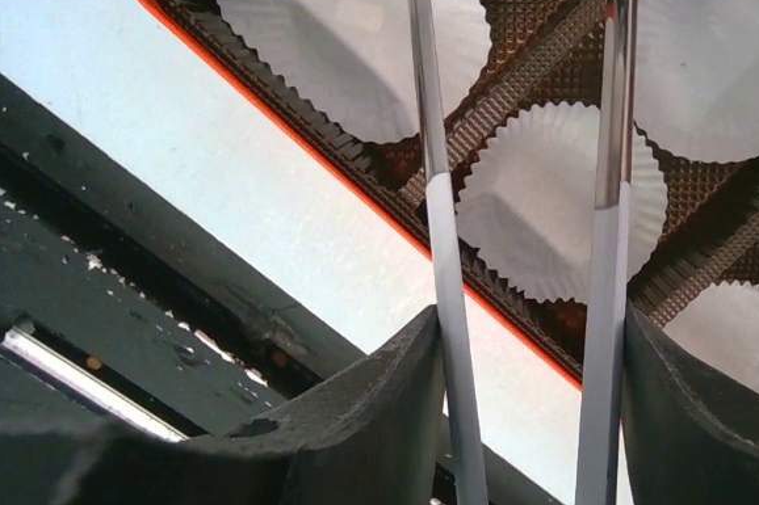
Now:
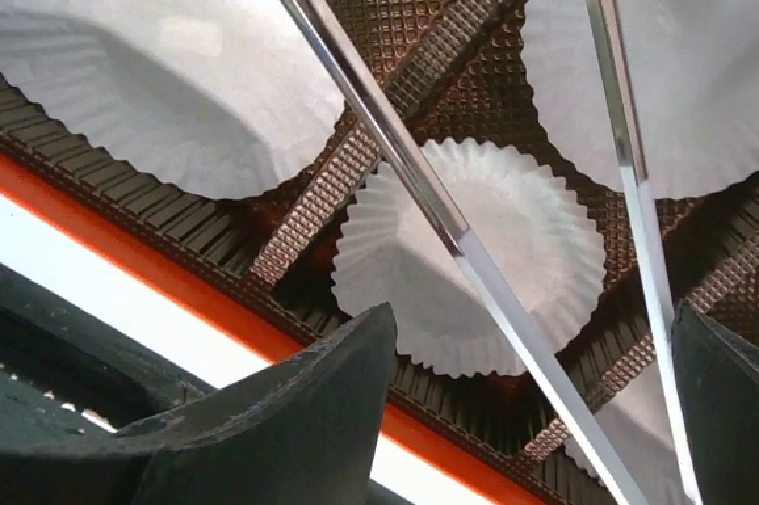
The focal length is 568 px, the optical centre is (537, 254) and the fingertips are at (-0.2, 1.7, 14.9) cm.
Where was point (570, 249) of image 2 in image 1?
[634, 203]
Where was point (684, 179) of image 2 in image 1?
[727, 148]
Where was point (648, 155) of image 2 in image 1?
[699, 130]
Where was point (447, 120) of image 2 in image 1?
[552, 92]
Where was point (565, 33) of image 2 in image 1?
[643, 32]
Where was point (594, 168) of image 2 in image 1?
[661, 137]
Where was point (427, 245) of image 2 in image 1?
[518, 197]
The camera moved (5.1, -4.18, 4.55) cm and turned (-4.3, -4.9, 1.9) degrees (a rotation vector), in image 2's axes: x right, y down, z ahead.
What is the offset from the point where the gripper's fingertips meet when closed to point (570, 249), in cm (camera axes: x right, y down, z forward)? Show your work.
In image 1: (634, 203)
Lens distortion: small
With the camera's turn undone = (634, 203) rotated by (4.3, 4.9, -1.9) degrees = (684, 154)
Parallax in x = 684 - 570 = 114 px
Pixels from centre = 684 - 537 = 147 px
Depth = (focal length · move right - pixels from centre · move ahead) / parallax = (568 · 5.1 - 147 · 4.55) / 114 = (2896.8 - 668.85) / 114 = 2227.95 / 114 = 19.5 cm
Right of the camera = (x - centre x) · depth / focal length = (570 - 537) · 19.5 / 568 = 1.1 cm
Down from the camera = (y - centre y) · depth / focal length = (249 - 254) · 19.5 / 568 = -0.2 cm
From the fingertips = (right, down, depth) - fingertips = (1.1, -0.2, 19.5) - (-0.2, 1.7, 14.9) = (1.3, -1.9, 4.6) cm
Is that point where the fingertips would close? no
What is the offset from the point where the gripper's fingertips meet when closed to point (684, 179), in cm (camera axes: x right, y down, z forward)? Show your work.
In image 1: (727, 148)
Lens distortion: small
With the camera's turn undone = (727, 148) rotated by (4.3, 4.9, -1.9) degrees = (782, 91)
Parallax in x = 782 - 684 = 98 px
Pixels from centre = 782 - 537 = 245 px
Depth = (focal length · move right - pixels from centre · move ahead) / parallax = (568 · 5.1 - 245 · 4.55) / 98 = (2896.8 - 1114.75) / 98 = 1782.05 / 98 = 18.2 cm
Right of the camera = (x - centre x) · depth / focal length = (684 - 537) · 18.2 / 568 = 4.7 cm
Down from the camera = (y - centre y) · depth / focal length = (179 - 254) · 18.2 / 568 = -2.4 cm
From the fingertips = (right, down, depth) - fingertips = (4.7, -2.4, 18.2) - (-0.2, 1.7, 14.9) = (4.9, -4.1, 3.3) cm
Is that point where the fingertips would close? no
